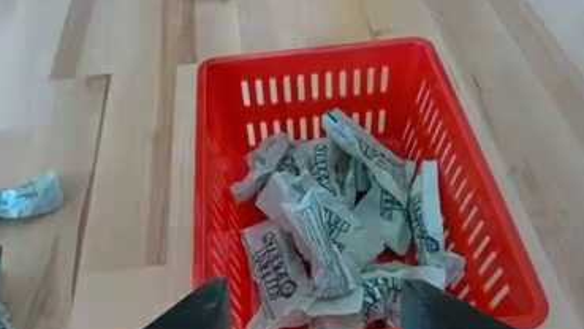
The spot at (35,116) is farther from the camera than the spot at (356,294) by 4.8 in.
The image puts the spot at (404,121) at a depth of 11.0 in.
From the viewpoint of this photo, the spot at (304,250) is 8.6 in away.
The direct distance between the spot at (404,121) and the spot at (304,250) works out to 4.0 in.
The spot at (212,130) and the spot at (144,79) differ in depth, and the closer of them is the spot at (212,130).
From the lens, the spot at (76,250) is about 9.8 in away.
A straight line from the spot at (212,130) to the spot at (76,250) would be 3.7 in long.
